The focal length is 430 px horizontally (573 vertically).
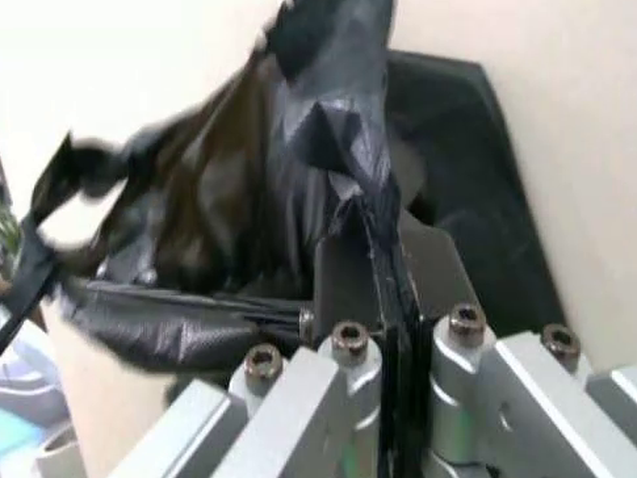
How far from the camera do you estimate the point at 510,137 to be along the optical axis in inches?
15.25

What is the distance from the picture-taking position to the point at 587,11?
350 mm

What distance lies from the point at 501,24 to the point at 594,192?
13.8 cm

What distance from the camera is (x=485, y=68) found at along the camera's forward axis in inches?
15.37

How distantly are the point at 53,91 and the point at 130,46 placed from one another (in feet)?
0.52

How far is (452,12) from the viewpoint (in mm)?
395

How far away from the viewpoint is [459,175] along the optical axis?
0.38 meters

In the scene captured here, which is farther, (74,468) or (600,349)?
(74,468)

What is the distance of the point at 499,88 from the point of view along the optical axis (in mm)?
387

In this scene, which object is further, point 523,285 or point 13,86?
point 13,86

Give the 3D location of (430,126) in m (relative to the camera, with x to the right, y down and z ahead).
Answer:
(0.103, -0.078, 0.389)

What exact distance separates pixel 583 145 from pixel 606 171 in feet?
0.08

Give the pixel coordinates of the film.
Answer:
[302, 138]

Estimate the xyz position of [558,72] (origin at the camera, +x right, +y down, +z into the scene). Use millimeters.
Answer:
(211, -109, 364)

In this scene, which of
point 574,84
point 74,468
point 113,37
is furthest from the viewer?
point 74,468

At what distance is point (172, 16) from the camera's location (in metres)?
0.53

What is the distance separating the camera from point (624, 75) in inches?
13.54
